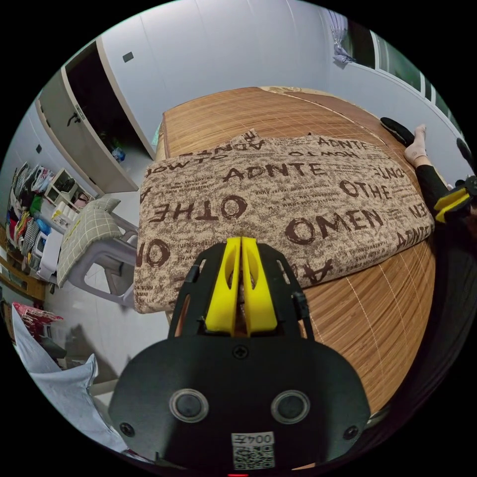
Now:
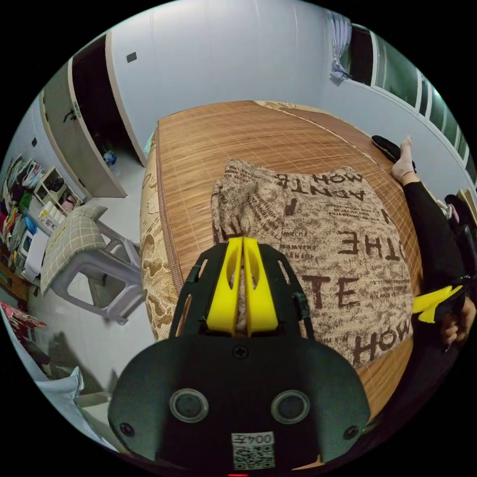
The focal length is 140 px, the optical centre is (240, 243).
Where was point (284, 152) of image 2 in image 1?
[289, 132]
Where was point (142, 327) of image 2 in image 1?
[158, 312]
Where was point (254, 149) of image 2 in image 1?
[259, 131]
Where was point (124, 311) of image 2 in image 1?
hidden
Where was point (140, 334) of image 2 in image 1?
[156, 319]
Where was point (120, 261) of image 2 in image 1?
[135, 249]
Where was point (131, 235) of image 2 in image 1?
hidden
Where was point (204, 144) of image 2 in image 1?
[210, 131]
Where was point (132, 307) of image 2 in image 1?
hidden
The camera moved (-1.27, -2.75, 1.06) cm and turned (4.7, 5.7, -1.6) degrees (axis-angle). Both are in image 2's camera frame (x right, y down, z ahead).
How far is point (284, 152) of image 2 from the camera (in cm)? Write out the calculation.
Match in image 1: (289, 132)
Lens distortion: too large to triangulate
Estimated depth: about 37.7 cm
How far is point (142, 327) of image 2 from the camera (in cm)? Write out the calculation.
Match in image 1: (158, 312)
Lens distortion: too large to triangulate
Estimated depth: about 65.9 cm
